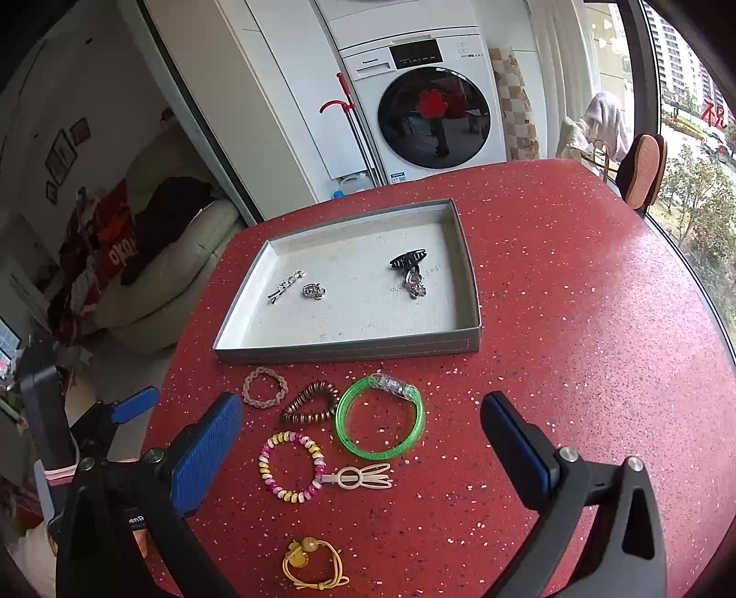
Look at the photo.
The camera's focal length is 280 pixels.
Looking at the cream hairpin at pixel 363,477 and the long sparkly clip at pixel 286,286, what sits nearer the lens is the cream hairpin.
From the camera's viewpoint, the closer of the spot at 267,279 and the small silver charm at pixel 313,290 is the small silver charm at pixel 313,290.
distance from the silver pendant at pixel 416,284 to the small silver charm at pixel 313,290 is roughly 12.6 centimetres
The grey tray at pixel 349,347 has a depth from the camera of 25.1 centimetres.
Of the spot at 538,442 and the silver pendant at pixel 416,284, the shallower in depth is the spot at 538,442.
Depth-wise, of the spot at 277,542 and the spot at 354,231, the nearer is the spot at 277,542.
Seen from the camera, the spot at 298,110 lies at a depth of 100.5 centimetres.
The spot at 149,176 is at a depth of 114.2 centimetres.
